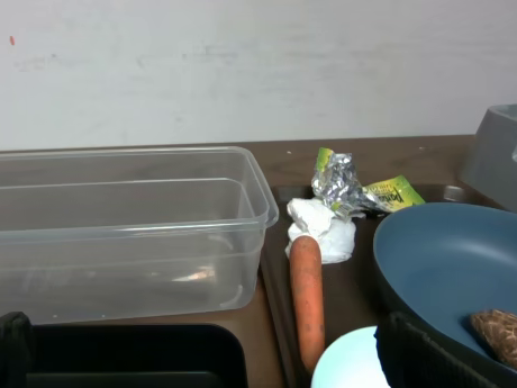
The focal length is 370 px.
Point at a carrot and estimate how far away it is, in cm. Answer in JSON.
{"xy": [307, 277], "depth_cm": 30.9}
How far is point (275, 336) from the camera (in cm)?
28.6
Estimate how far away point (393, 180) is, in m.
0.46
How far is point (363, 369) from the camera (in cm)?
22.4
